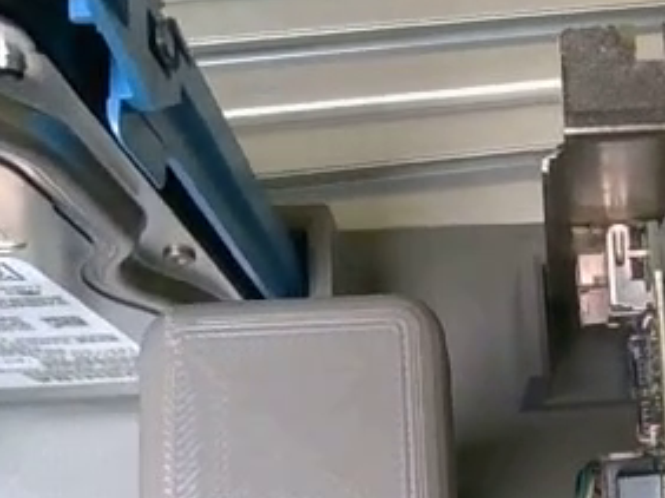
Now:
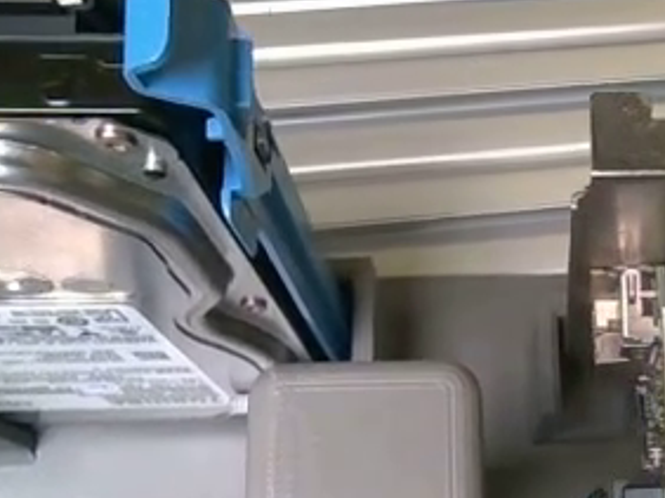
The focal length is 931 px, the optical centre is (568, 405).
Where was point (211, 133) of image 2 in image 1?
[75, 13]
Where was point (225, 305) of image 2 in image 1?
[141, 255]
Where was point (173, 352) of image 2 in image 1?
[90, 317]
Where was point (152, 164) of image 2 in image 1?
[2, 58]
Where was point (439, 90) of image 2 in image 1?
[405, 23]
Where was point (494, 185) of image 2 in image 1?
[468, 127]
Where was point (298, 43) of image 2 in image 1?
out of view
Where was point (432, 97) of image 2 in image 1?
[397, 31]
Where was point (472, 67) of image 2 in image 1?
out of view
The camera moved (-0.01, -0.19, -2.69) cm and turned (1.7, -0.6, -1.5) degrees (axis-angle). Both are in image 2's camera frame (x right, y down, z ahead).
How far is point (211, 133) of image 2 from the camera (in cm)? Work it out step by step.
Same point in image 1: (75, 13)
Lens distortion: too large to triangulate
Depth by eye ≈ 11.6 cm
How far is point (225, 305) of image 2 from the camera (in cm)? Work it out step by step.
Same point in image 1: (141, 255)
Lens distortion: small
Corrected for the turn = (141, 255) rotated by (-1.7, 0.6, 1.5) degrees = (158, 273)
Shift in x = 158 - 225 = -67 px
Pixels from centre = 158 - 568 = -410 px
Depth = (focal length · move right - pixels from centre · move ahead) / shift = (931 · (-0.01) - (-410) · (-2.69)) / (-67) = (-9.31 - 1102.9) / (-67) = -1112.21 / (-67) = 16.6 cm
